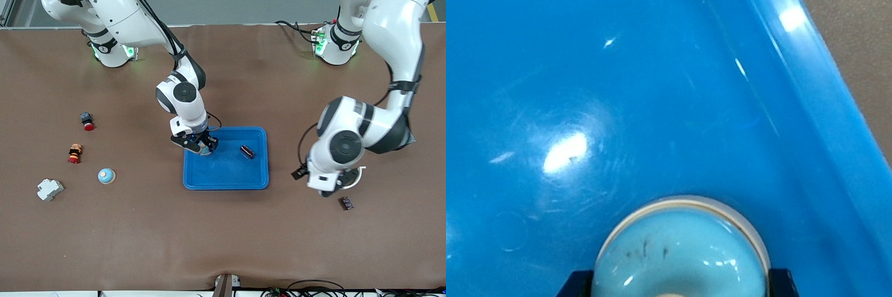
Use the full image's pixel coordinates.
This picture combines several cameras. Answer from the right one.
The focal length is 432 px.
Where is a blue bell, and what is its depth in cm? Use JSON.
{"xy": [680, 290], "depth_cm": 11.8}
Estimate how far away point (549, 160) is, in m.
0.17
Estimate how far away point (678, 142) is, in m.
0.16
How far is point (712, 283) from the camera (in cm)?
12.1
